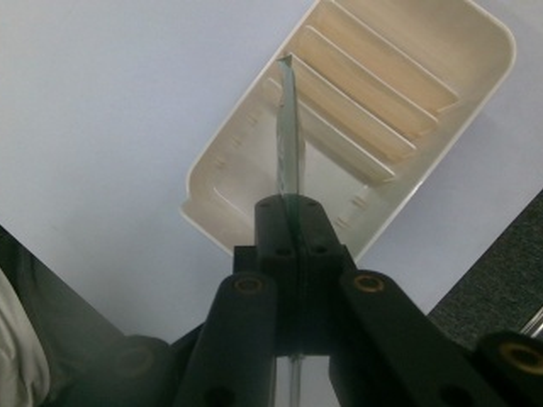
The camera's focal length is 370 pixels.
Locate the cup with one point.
cup not visible
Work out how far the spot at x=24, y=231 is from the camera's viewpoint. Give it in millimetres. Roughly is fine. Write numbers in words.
three hundred sixty-five millimetres
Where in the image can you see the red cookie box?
no red cookie box in view
